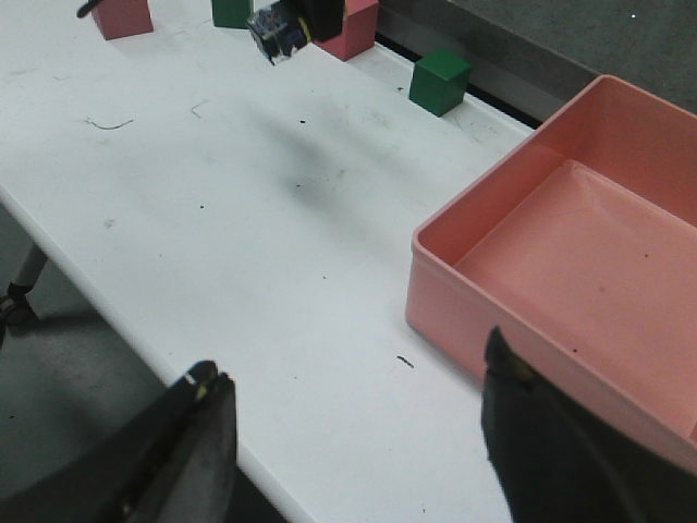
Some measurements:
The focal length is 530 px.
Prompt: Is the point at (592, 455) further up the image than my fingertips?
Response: No

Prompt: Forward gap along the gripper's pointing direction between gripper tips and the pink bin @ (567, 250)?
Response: 38 centimetres

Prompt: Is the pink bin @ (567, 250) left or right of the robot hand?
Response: Right

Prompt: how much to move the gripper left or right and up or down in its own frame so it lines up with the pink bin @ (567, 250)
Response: 20 centimetres right, then 11 centimetres down

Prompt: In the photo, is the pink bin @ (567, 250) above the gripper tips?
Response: Yes

